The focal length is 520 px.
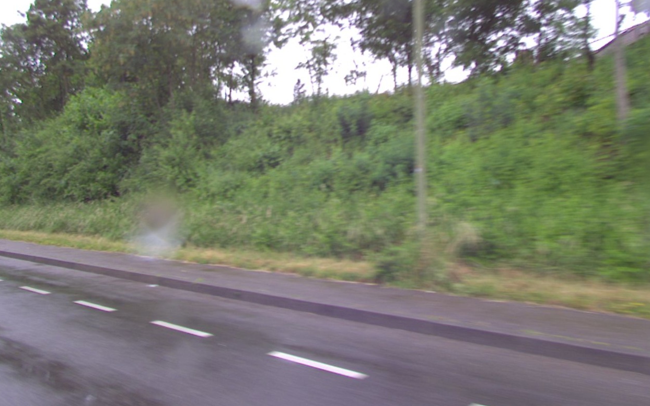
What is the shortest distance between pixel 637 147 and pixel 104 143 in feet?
58.0

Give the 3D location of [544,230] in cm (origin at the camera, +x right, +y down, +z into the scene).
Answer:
(315, 39, 764)

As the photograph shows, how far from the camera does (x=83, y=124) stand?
21574 millimetres

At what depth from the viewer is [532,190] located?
874 centimetres

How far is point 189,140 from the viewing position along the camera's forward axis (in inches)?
636

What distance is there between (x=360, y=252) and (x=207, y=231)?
4112mm

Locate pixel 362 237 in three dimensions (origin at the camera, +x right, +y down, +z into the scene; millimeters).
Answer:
(658, 584, 9156)

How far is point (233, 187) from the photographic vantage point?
550 inches

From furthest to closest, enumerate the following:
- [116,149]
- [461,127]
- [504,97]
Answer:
[116,149] > [461,127] > [504,97]

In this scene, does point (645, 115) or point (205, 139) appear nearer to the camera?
point (645, 115)

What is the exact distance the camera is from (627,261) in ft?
22.6

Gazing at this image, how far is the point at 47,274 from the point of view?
10479 millimetres

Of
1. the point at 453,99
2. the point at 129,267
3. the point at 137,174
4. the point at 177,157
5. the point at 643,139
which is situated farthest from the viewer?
the point at 137,174

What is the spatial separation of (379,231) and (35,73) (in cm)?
2808

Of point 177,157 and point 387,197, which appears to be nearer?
point 387,197

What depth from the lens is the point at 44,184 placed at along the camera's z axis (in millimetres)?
18853

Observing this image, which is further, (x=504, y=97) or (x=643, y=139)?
(x=504, y=97)

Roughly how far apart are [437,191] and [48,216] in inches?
573

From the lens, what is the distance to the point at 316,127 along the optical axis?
1629 cm

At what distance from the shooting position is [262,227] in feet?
37.6

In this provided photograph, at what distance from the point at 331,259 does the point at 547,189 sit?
12.7 feet

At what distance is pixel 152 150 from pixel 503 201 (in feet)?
46.4

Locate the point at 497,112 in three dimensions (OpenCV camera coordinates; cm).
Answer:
(372, -189, 1131)
